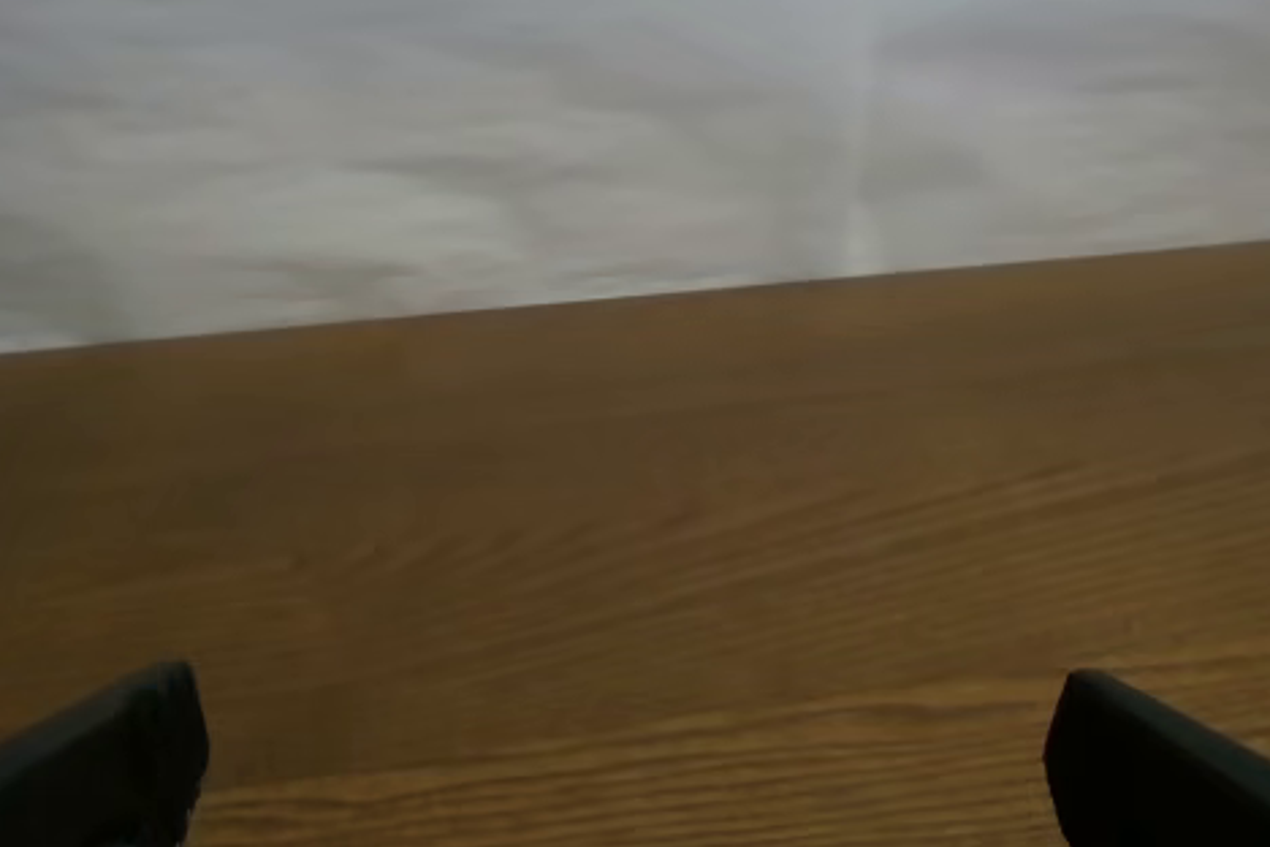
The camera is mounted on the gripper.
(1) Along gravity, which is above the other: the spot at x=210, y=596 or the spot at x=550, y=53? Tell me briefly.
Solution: It's the spot at x=550, y=53.
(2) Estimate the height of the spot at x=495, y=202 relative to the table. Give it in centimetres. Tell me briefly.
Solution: Its height is 7.5 cm.
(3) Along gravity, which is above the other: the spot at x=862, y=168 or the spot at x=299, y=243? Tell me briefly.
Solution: The spot at x=862, y=168 is higher.
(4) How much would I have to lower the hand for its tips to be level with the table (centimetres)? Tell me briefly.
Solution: The tips are 17.5 cm up.
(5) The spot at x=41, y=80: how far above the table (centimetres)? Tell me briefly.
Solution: Its height is 17.5 cm.
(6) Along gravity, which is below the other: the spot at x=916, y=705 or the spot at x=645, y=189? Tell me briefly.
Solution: It's the spot at x=916, y=705.
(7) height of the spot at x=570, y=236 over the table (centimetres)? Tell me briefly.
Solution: Its height is 4.7 cm.
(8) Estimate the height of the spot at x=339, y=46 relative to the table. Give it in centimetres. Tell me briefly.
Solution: It's 18.2 cm up.
